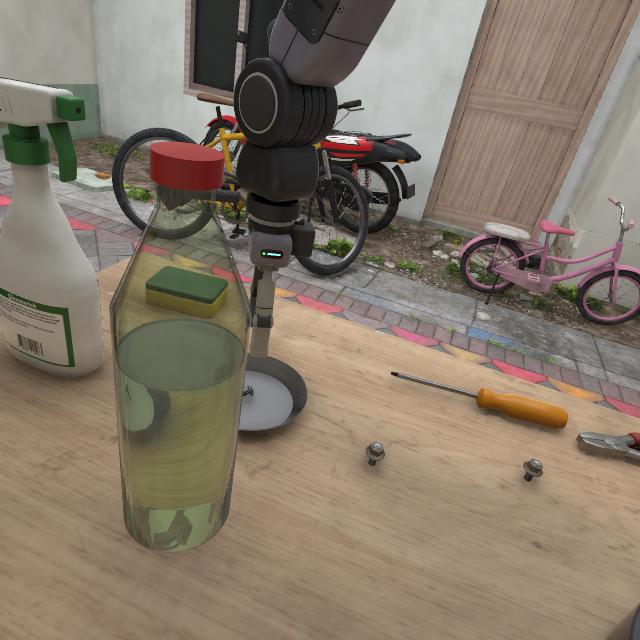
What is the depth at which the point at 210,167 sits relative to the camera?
8.56 inches

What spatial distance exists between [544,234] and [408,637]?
4.174 m

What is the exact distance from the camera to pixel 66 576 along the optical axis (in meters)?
0.310

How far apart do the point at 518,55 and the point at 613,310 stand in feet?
6.657

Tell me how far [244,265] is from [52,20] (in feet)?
10.373

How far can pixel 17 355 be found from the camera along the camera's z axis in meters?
0.473

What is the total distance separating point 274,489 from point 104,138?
5.359 metres

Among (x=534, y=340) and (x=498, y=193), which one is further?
(x=498, y=193)

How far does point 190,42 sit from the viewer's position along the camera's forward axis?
13.585 feet

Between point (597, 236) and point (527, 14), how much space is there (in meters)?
1.708

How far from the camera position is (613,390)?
2.313 meters

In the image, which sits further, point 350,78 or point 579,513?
point 350,78

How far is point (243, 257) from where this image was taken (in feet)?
9.496

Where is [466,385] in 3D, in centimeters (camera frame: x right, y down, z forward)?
(18.7, 8.3, 58.3)

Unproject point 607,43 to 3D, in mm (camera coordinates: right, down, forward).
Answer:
(2047, -1968, 3258)

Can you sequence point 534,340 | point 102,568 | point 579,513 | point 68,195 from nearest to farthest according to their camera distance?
point 102,568
point 579,513
point 534,340
point 68,195

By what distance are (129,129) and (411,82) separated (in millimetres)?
2906

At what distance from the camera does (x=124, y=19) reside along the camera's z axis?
13.939 feet

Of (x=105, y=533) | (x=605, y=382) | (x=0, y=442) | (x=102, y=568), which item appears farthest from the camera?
(x=605, y=382)

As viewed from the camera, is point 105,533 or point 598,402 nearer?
point 105,533

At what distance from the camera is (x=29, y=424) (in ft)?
1.352

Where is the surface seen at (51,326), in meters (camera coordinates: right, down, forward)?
(-0.255, 0.006, 0.435)

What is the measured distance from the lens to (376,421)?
0.496m
